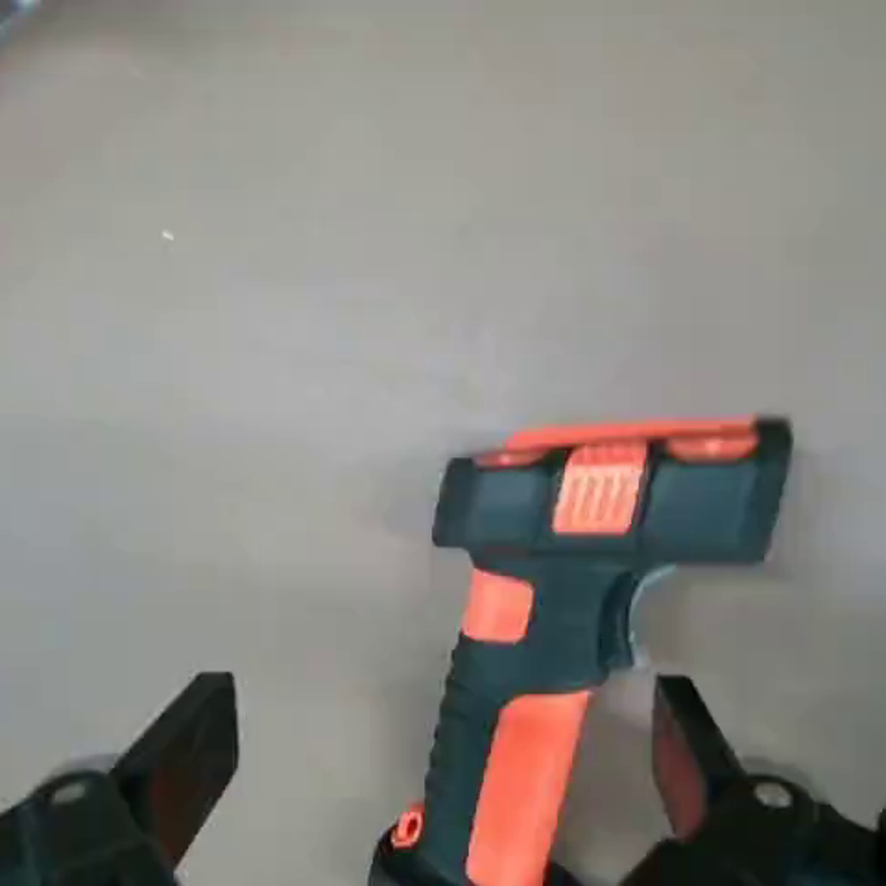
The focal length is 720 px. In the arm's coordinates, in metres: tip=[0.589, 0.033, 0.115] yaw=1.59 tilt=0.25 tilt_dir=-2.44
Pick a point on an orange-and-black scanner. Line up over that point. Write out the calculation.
Orange-and-black scanner: pixel (571, 515)
Where the gripper would land: (492, 638)
Offset right in the image ≈ 0.025 m
Offset up in the image ≈ 0.037 m
Image right, in the arm's axes = (cos(yaw), sin(yaw)) = (cos(1.59), sin(1.59)) = (-0.019, 1.000)
Image up, in the arm's axes = (-sin(yaw), cos(yaw)) = (-1.000, -0.019)
Move = offset right × image right + offset up × image up = 0.025 × (-0.019, 1.000) + 0.037 × (-1.000, -0.019) = (-0.037, 0.024) m
Goal = tip + move = (0.589, 0.033) + (-0.037, 0.024) = (0.552, 0.057) m
Distance to move = √((-0.037)² + 0.024²) = 0.044 m
Already lined up (within 0.02 m)? 0.044 ≥ 0.02, so no
